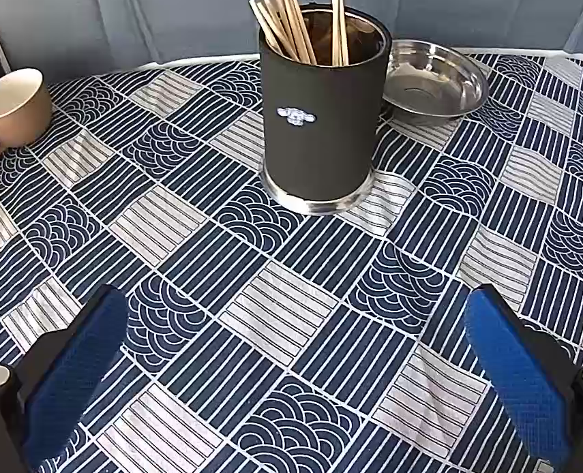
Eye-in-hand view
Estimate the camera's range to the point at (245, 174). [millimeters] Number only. 433
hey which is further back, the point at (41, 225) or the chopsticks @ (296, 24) point at (41, 225)
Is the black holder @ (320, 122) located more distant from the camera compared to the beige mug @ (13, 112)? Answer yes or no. no
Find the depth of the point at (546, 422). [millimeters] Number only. 69
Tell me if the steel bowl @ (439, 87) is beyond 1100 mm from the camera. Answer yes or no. no
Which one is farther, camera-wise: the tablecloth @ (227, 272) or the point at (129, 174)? point at (129, 174)
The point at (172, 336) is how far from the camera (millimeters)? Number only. 335
